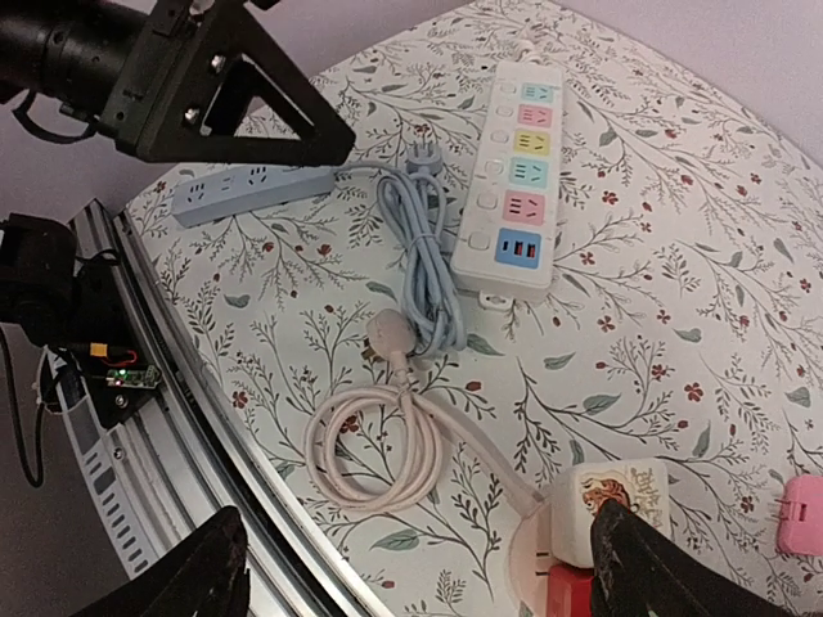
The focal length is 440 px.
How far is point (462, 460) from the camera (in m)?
0.29
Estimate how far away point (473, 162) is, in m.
0.42
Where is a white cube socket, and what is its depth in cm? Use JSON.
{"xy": [574, 521], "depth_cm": 19.4}
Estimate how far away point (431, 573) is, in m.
0.26
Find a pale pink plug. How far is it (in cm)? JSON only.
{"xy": [388, 332], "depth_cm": 30.7}
